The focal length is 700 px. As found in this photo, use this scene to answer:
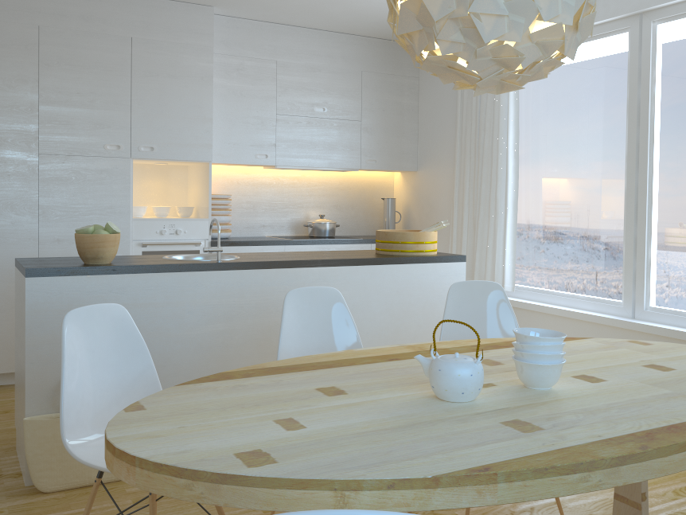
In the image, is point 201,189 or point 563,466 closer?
point 563,466

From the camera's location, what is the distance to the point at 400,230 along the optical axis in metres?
4.49

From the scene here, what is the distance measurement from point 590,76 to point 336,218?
2.61 metres

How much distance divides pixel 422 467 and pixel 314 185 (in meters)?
5.05

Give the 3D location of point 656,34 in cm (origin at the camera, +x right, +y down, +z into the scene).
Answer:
(192, -137, 426)

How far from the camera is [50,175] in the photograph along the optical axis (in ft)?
15.5

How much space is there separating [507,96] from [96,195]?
308 centimetres

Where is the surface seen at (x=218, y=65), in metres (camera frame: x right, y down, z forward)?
(-0.97, -1.49, 5.43)

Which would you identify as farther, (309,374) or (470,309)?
(470,309)

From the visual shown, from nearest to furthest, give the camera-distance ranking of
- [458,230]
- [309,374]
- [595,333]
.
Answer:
[309,374], [595,333], [458,230]

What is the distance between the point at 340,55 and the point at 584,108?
2148 millimetres

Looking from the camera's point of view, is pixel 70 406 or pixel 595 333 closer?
pixel 70 406

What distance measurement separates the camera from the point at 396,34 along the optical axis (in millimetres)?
2022

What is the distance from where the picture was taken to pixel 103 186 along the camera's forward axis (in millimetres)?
4896

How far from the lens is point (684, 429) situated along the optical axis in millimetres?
1684

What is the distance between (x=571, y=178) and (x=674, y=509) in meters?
2.53

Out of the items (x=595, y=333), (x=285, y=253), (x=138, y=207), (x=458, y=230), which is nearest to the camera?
(x=285, y=253)

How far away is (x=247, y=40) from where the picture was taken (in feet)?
18.1

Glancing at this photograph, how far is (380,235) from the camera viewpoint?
423 cm

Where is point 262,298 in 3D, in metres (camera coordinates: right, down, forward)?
(-0.41, 0.20, 3.59)

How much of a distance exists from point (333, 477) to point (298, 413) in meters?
0.42

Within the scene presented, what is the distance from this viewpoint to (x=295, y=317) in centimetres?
289

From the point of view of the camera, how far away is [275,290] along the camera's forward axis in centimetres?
362
